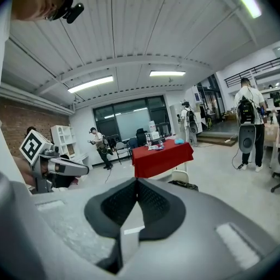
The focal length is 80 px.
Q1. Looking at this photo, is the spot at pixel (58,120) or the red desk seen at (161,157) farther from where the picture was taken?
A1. the spot at pixel (58,120)

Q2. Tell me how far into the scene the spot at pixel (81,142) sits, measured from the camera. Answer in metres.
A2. 3.106 metres

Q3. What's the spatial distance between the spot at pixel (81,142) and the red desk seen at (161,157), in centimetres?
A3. 349.4 centimetres

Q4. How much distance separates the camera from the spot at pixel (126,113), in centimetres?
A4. 377.7 centimetres

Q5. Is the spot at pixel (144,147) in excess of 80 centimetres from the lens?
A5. yes

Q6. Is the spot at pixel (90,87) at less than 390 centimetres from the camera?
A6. yes

